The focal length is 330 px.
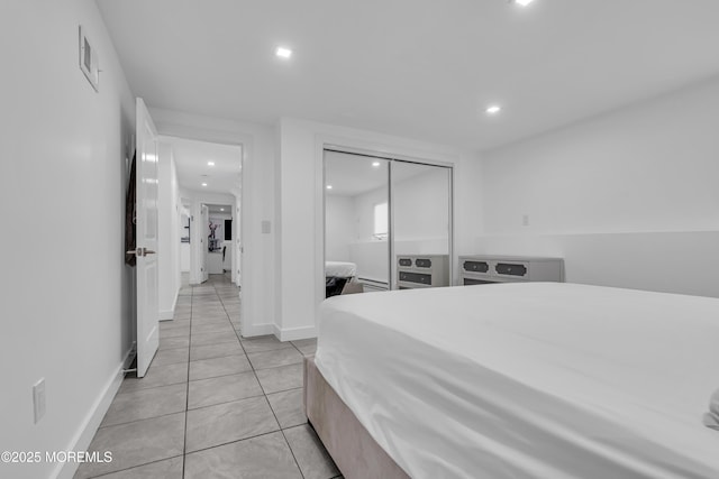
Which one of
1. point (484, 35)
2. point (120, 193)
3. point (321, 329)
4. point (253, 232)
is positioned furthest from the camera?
point (253, 232)

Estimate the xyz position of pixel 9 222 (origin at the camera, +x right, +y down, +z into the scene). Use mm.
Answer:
(-1054, -51, 1009)

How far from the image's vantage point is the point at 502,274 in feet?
12.2

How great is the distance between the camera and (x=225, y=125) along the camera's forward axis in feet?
11.4

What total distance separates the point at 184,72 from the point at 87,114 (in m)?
1.05

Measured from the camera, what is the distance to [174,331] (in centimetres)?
373

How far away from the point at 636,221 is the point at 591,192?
496mm

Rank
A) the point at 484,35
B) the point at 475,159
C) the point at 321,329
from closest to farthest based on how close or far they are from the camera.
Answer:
the point at 321,329 → the point at 484,35 → the point at 475,159

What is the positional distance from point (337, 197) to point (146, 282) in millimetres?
2024

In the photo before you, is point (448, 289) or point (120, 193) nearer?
point (448, 289)

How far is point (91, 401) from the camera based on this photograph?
5.63ft

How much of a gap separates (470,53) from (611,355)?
217cm

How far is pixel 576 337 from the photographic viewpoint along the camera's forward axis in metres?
0.89

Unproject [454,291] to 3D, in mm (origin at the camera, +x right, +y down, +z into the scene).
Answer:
(507, 276, 1788)

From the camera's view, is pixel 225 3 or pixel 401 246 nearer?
pixel 225 3

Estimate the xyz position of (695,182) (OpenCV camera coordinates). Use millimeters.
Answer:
(2702, -460, 2689)

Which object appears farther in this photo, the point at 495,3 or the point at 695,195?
the point at 695,195

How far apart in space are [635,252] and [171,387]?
3.85 m

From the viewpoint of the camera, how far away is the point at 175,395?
6.99 ft

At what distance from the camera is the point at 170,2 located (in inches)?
71.7

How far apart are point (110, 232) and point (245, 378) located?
1.32 meters

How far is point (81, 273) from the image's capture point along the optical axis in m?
1.61

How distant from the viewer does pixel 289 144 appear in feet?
11.1
